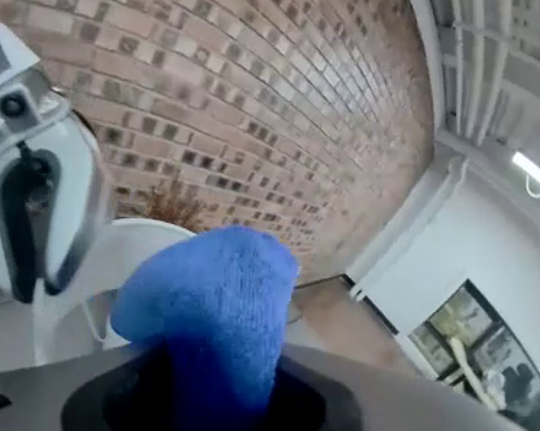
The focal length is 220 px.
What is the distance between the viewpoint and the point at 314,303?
251.9 centimetres

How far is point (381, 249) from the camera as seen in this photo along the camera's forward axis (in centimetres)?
332.3

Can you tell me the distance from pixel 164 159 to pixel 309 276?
2.195m

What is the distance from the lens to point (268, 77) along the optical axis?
71.6 centimetres

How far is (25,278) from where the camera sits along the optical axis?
7.0 centimetres

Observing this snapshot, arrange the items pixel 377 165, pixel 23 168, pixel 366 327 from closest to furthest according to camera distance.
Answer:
pixel 23 168 < pixel 377 165 < pixel 366 327

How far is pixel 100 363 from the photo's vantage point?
4.9cm

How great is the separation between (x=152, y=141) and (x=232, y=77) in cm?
32.7

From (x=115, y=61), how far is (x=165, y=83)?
0.152 m

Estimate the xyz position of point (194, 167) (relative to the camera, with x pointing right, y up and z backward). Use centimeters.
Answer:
(-26.4, 17.9, -74.2)

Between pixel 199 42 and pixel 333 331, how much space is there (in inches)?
103.59

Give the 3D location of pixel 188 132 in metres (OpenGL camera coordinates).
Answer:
(-0.252, 0.277, -0.651)

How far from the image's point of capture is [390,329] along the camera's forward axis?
3.063 metres

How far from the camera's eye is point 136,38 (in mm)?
396

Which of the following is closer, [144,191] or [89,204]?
[89,204]

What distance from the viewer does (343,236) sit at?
7.641ft

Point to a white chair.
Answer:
[116,259]

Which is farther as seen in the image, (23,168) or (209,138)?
(209,138)
